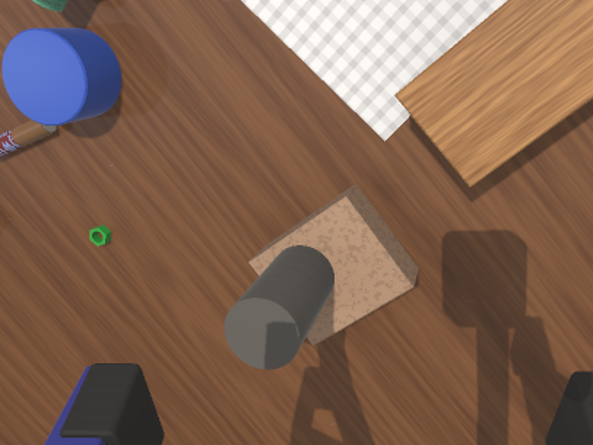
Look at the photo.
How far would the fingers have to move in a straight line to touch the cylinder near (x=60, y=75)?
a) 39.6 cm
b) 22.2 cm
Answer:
b) 22.2 cm
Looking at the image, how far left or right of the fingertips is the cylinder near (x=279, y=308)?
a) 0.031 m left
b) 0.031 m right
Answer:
a) 0.031 m left
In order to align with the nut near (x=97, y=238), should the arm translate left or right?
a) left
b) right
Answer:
a) left
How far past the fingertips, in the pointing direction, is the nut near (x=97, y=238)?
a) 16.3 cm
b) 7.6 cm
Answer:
a) 16.3 cm
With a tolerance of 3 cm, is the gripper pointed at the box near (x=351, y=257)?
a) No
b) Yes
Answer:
a) No
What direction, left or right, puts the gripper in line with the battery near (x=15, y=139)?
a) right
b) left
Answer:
b) left
